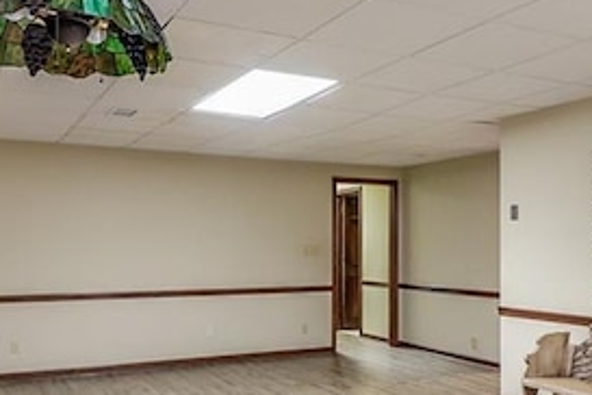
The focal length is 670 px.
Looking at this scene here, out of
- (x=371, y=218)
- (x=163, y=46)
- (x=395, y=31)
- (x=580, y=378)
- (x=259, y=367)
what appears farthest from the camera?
(x=371, y=218)

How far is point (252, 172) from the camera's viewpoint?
307 inches

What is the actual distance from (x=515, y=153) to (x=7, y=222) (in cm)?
475

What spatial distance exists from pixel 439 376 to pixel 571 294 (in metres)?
2.27

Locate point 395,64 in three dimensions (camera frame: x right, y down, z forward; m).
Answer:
(0.56, -0.75, 3.78)

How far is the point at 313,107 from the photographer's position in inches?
194

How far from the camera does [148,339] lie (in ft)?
23.4

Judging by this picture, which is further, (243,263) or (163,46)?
(243,263)

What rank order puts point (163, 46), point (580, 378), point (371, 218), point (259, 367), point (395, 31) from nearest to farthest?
point (163, 46), point (395, 31), point (580, 378), point (259, 367), point (371, 218)

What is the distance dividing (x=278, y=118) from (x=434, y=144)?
2.01 meters

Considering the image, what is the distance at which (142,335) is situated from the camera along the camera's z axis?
280 inches

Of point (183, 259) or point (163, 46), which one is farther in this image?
point (183, 259)

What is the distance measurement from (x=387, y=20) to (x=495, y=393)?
4.00 meters

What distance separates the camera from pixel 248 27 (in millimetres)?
3196

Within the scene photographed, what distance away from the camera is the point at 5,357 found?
647 cm

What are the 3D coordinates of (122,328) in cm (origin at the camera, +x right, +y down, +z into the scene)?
(-182, 138, 701)

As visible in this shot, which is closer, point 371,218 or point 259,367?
point 259,367

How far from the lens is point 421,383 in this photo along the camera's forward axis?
637cm

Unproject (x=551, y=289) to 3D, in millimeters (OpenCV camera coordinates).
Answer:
(1901, 688, 4897)

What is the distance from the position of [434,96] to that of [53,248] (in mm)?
4203

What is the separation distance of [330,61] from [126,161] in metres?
3.92

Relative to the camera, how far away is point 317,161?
8090 millimetres

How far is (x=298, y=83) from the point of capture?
431cm
